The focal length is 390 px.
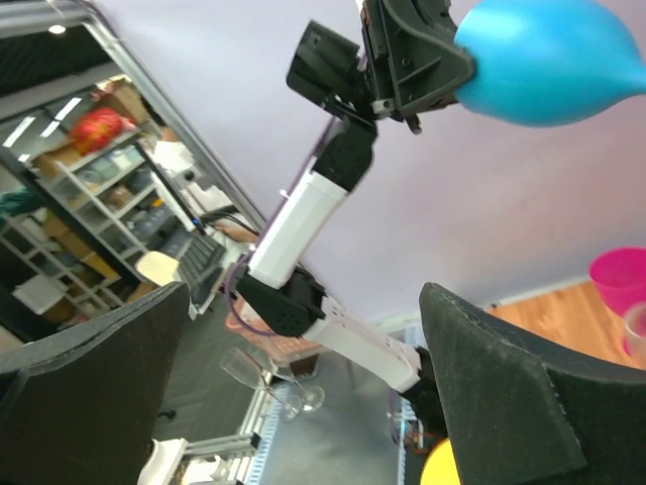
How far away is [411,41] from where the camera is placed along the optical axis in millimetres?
313

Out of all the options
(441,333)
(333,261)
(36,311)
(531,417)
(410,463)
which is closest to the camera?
(531,417)

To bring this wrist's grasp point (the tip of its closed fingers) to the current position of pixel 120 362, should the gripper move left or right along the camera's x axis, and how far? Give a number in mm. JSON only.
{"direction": "left", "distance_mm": 44}

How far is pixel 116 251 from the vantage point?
4159mm

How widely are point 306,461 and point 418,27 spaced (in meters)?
0.816

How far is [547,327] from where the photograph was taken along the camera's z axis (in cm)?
72.6

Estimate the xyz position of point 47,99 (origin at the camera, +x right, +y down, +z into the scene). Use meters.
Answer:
(-2.683, -1.383, 3.831)

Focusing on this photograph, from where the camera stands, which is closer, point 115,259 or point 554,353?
point 554,353

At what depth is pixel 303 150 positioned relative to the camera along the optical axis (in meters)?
0.800

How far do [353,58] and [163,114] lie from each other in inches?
21.49

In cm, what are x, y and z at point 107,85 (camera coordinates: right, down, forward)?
(-222.5, -161.7, 407.3)

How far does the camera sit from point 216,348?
3.362m

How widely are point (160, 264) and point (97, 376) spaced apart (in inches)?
148.77

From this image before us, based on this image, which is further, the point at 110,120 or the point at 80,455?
the point at 110,120

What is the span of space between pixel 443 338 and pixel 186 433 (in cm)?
296.9

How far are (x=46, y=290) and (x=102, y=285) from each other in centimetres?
51.9

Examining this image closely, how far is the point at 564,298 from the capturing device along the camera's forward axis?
0.752 m

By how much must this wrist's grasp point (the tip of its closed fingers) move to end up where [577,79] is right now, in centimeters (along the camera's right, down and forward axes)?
(14.6, -10.6, 6.1)

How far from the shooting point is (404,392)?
2.079 feet

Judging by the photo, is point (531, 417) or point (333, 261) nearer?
point (531, 417)

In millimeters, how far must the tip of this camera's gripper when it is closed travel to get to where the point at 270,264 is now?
383

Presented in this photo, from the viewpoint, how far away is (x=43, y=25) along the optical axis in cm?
63.9

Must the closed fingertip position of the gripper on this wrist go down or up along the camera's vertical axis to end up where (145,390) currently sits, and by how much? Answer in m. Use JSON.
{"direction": "down", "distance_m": 0.024}

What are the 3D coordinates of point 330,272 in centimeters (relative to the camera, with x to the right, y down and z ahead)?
(2.6, 8.0, 97.4)

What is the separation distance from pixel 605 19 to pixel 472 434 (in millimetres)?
231

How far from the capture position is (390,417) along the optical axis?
0.771m

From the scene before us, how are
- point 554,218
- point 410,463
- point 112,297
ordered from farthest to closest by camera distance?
point 112,297 → point 554,218 → point 410,463
